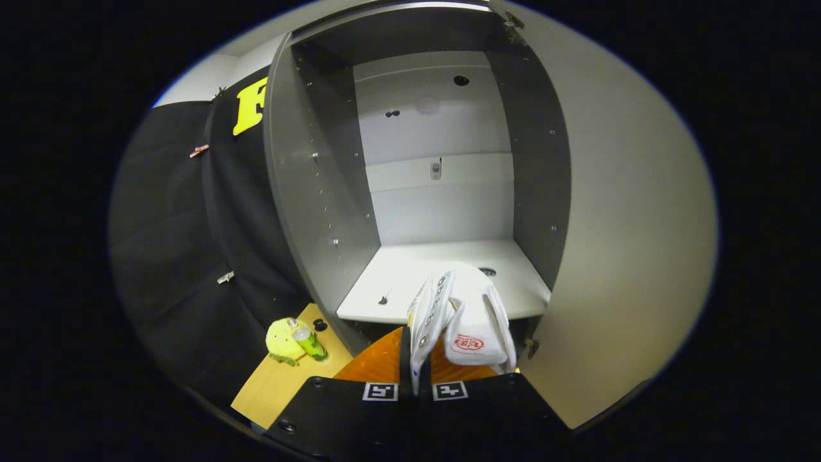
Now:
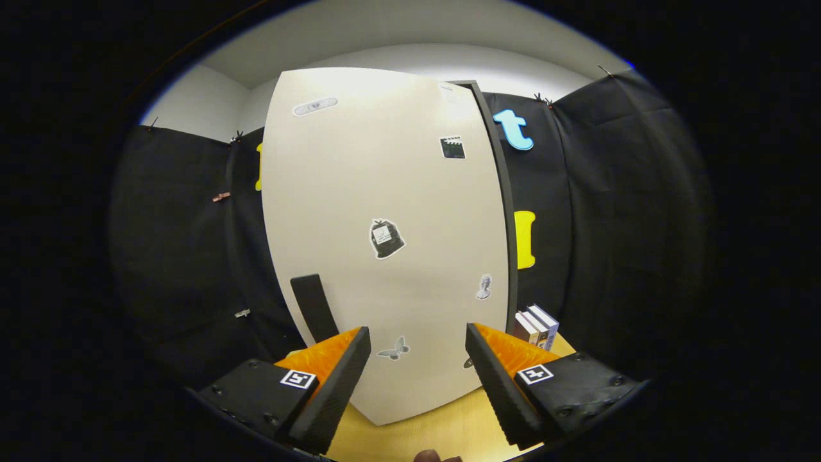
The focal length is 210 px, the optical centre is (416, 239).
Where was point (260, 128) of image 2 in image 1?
[243, 80]
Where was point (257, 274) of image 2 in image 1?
[239, 230]
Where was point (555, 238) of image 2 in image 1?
hidden
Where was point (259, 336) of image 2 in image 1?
[245, 302]
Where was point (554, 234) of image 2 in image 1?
hidden
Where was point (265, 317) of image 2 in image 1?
[250, 280]
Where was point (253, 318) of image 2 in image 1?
[237, 282]
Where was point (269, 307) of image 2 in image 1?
[254, 266]
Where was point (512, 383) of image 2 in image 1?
on the gripper
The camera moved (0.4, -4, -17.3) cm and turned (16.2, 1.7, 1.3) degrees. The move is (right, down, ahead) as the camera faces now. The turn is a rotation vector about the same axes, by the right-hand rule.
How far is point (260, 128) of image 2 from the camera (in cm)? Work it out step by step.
In image 1: (243, 80)
Lens distortion: too large to triangulate
Depth by eye ~ 71.8 cm
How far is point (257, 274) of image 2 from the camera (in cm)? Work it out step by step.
In image 1: (239, 230)
Lens distortion: too large to triangulate
Depth by eye ~ 76.2 cm
